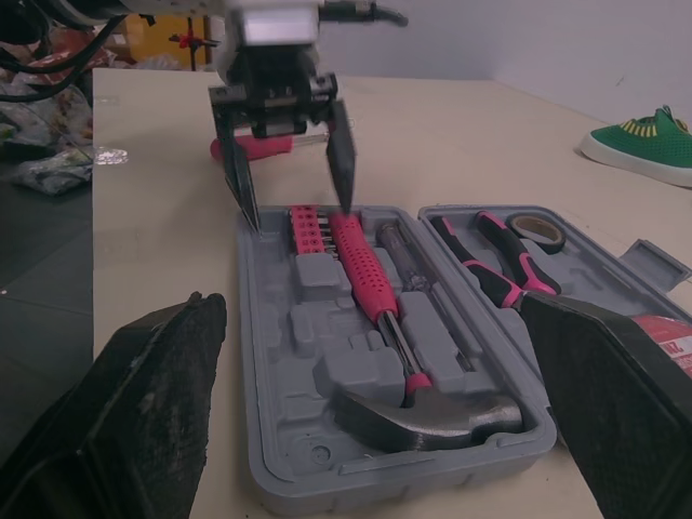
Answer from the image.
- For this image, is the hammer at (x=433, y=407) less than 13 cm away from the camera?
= no
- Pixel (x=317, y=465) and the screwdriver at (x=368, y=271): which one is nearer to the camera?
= pixel (x=317, y=465)
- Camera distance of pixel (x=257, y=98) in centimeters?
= 23
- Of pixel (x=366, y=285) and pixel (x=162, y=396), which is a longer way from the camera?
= pixel (x=366, y=285)
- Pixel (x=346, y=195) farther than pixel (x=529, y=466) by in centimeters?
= 11
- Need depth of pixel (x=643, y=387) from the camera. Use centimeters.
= 6
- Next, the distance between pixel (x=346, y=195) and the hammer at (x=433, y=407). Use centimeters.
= 15
